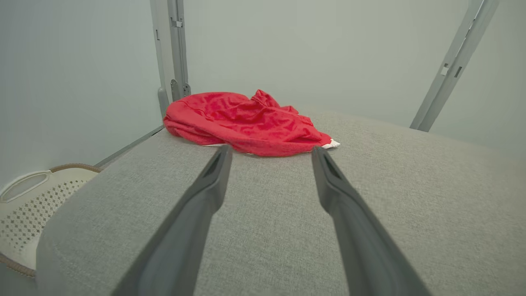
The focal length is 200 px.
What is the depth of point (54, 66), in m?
0.462
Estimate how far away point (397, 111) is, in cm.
73.9
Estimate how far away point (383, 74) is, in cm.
69.7
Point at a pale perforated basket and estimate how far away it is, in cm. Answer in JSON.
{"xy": [50, 183], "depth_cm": 49.8}
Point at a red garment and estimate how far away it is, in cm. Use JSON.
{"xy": [274, 128], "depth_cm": 34.6}
